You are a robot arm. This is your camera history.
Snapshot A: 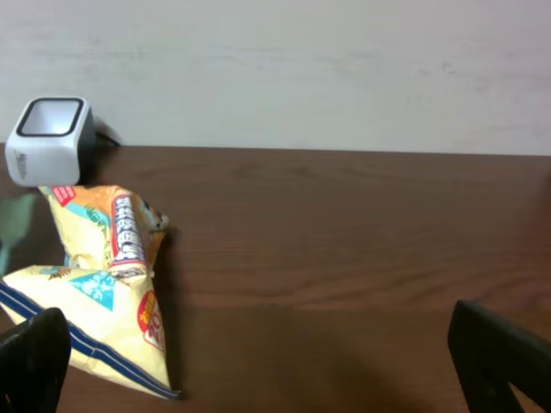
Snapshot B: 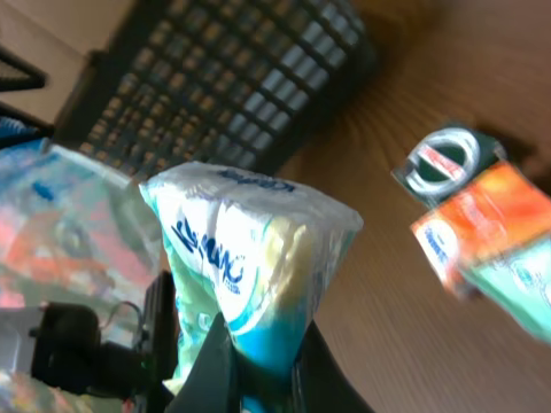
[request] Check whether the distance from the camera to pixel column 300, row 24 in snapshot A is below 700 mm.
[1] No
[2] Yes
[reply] [2]
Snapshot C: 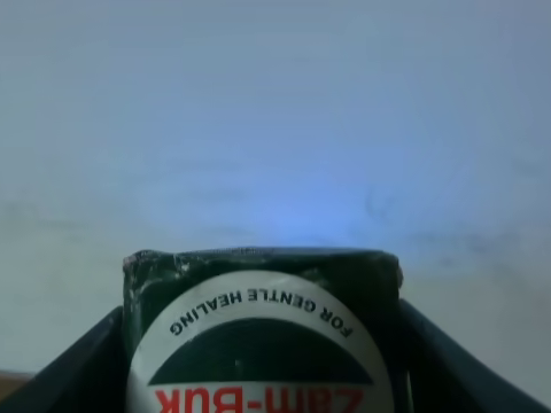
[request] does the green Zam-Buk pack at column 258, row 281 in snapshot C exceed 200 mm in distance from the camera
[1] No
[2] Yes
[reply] [1]
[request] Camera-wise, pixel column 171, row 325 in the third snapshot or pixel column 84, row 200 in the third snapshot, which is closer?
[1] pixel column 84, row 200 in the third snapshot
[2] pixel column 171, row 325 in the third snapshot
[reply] [2]
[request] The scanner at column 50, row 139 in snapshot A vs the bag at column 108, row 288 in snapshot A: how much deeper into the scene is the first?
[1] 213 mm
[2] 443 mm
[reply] [1]
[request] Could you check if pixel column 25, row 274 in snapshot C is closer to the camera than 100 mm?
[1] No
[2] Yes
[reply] [1]
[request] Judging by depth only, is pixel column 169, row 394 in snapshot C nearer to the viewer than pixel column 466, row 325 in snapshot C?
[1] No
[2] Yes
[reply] [2]
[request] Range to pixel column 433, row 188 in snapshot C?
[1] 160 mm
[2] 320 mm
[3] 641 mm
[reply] [1]
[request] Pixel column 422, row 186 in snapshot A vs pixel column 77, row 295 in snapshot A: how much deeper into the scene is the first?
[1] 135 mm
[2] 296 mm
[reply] [2]
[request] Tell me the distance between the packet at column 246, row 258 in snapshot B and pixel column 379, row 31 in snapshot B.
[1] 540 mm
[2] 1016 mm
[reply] [1]
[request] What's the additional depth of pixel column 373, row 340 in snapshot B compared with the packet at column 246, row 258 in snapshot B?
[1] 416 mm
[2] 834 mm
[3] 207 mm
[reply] [3]
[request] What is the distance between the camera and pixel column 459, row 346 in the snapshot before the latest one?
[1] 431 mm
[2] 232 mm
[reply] [2]
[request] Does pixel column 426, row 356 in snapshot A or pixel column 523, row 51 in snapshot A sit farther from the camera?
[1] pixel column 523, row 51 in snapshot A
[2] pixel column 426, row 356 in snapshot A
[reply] [1]
